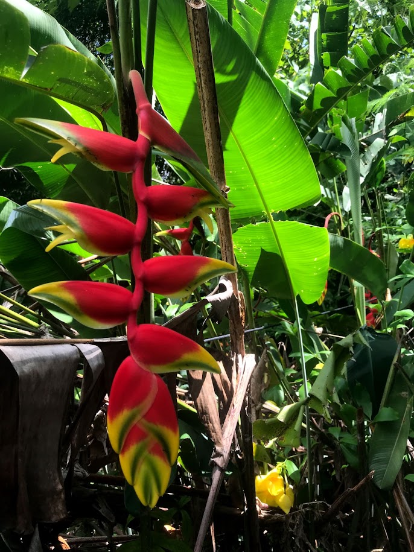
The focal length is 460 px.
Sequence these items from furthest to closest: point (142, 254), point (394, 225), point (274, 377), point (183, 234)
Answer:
point (394, 225) > point (274, 377) > point (183, 234) > point (142, 254)

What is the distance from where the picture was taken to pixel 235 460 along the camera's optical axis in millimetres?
704

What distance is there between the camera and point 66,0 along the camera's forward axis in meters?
1.54

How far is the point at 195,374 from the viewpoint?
24.3 inches

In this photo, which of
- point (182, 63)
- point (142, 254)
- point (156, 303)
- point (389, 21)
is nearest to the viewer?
point (142, 254)

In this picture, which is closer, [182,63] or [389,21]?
[182,63]

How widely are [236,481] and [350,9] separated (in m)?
2.20

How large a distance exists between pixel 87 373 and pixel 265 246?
1.78 feet

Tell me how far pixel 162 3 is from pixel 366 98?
838mm

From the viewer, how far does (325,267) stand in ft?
3.09

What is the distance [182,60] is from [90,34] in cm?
99

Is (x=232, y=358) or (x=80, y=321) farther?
(x=232, y=358)

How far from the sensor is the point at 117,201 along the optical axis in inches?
35.4

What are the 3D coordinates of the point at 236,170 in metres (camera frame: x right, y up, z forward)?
(0.06, 0.20, 0.87)

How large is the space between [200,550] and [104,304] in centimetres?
30

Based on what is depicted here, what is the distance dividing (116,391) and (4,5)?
0.46 metres

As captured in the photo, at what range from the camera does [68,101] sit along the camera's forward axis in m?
0.57

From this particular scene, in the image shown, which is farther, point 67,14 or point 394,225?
point 394,225

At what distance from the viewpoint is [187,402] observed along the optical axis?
963 mm

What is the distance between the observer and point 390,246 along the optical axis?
134cm

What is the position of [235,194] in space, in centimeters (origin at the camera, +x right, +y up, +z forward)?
(6, 16, 91)

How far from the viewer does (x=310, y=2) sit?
2.57 metres

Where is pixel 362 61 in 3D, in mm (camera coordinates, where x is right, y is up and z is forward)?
(443, 611, 1300)
